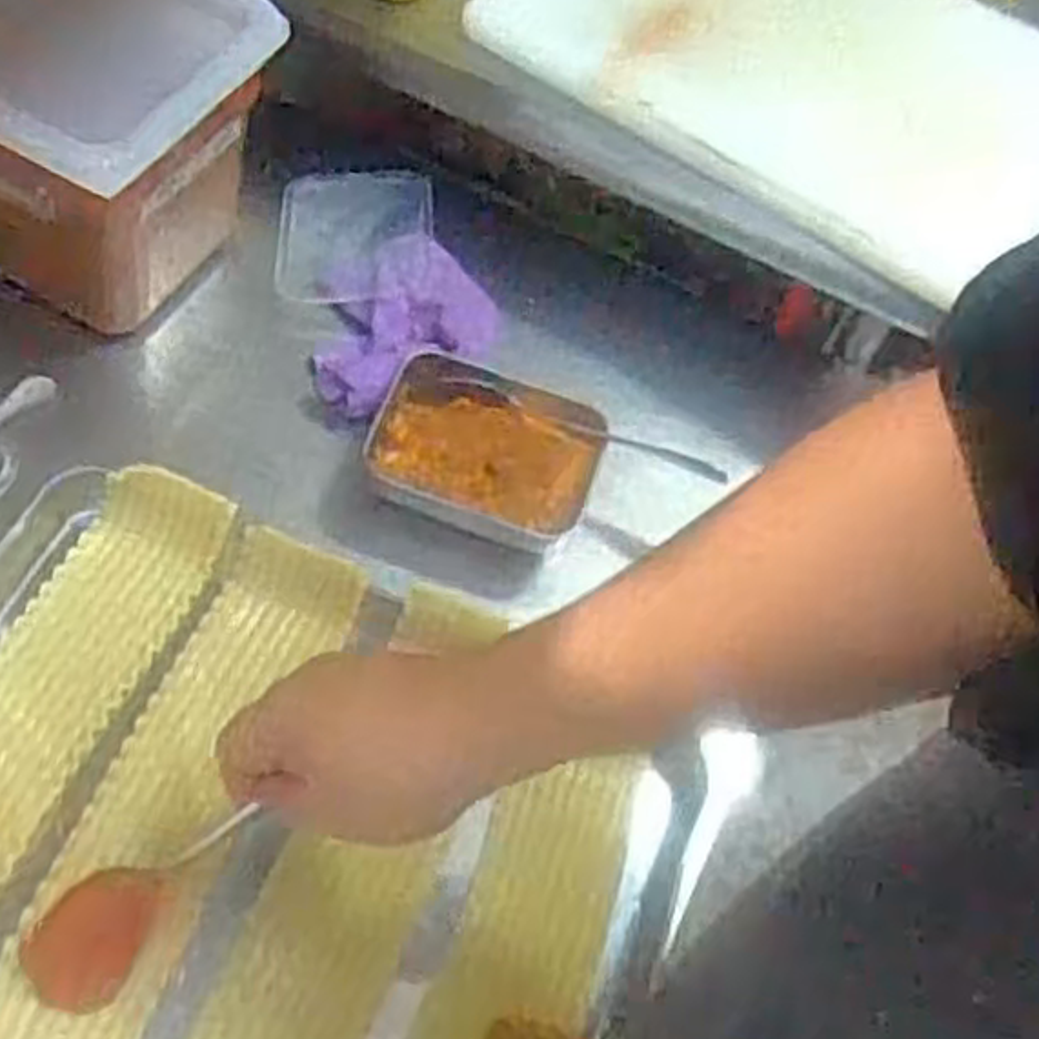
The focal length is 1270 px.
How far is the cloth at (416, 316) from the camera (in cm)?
85.2
